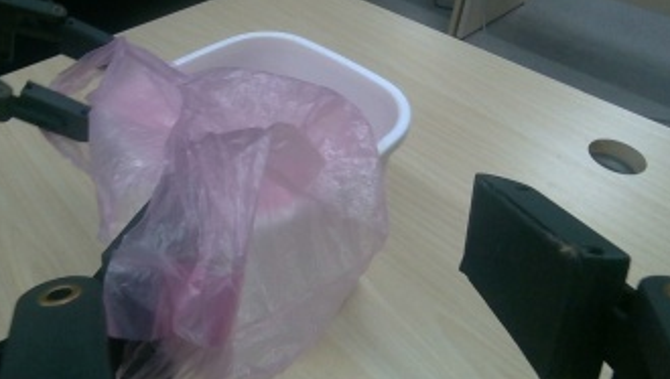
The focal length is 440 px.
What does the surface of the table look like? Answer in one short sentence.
It has a pale, light-brown wood-grain look.
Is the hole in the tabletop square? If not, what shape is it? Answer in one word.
Round
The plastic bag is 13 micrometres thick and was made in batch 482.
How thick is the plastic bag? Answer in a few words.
13 micrometres
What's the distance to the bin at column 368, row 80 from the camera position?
I'd say 9.3 inches.
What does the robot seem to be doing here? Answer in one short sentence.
It seems to be handling a plastic bag at a bin, perhaps putting it in or taking it out.
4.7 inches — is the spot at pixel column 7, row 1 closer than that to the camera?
nope
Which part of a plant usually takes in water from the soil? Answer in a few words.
The roots
